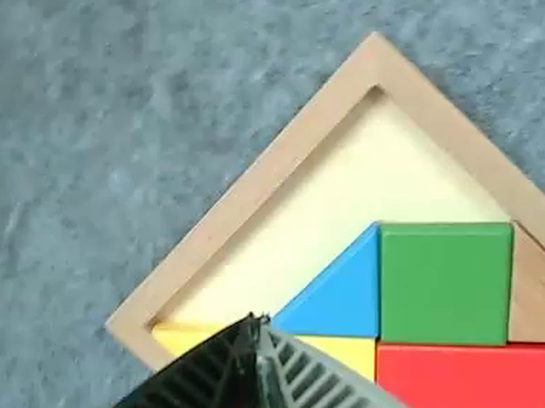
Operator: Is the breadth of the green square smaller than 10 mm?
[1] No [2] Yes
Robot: [1]
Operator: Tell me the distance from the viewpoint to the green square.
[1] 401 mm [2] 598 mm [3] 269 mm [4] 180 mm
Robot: [4]
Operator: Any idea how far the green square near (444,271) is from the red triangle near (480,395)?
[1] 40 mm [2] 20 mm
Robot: [1]
